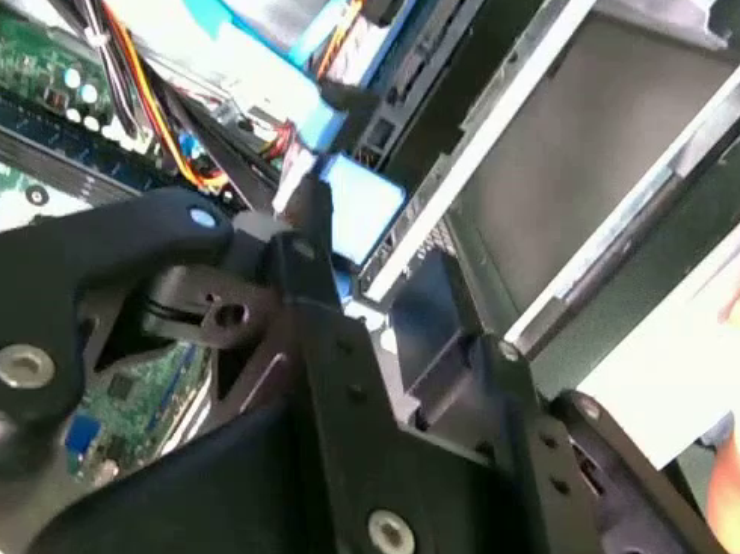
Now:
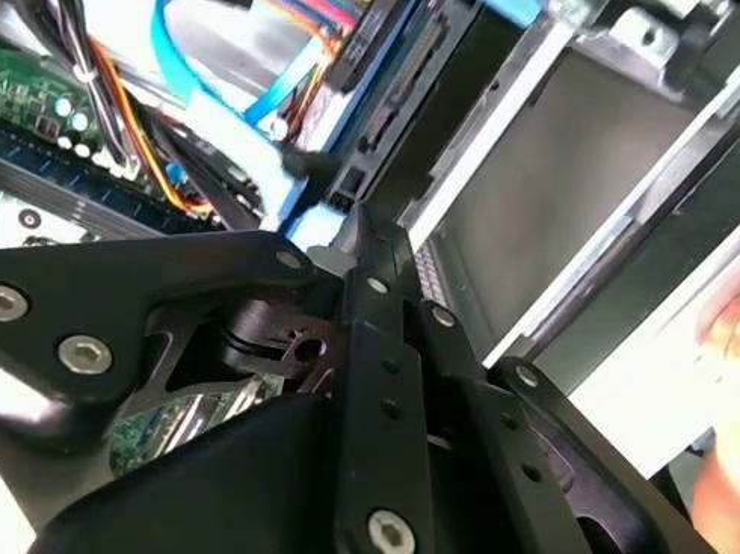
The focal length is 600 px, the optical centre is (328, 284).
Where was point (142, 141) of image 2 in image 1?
[156, 110]
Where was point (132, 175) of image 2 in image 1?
[143, 148]
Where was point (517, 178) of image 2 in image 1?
[538, 150]
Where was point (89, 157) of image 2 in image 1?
[99, 131]
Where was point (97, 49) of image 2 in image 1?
[110, 13]
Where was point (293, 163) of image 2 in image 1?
[331, 95]
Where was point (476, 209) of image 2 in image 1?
[494, 184]
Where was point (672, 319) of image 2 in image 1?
[690, 302]
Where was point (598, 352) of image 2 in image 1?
[634, 315]
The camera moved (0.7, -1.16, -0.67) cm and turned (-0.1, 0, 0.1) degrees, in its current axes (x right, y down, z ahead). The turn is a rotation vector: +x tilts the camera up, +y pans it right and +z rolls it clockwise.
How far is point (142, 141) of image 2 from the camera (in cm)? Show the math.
Same point in image 1: (156, 110)
Lens distortion: small
With the camera's turn undone = (156, 110) rotated by (0.1, 0, -0.1) degrees = (156, 109)
Shift in y = 109 − 141 = -32 px
Pixels from centre = 109 − 284 = -175 px
Depth = (focal length × move down − pixels from centre × move ahead) ÷ shift = (600 × (-1.16) − (-175) × (-0.67)) ÷ (-32) = (-696 − 117.25) ÷ (-32) = -813.25 ÷ (-32) = 25.4 cm
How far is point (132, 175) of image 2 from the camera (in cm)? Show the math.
Same point in image 1: (143, 148)
Lens distortion: small
With the camera's turn undone = (143, 148) rotated by (0.1, 0, -0.1) degrees = (143, 147)
Shift in y = 147 − 175 = -28 px
Pixels from centre = 147 − 284 = -137 px
Depth = (focal length × move down − pixels from centre × move ahead) ÷ shift = (600 × (-1.16) − (-137) × (-0.67)) ÷ (-28) = (-696 − 91.79) ÷ (-28) = -787.79 ÷ (-28) = 28.1 cm
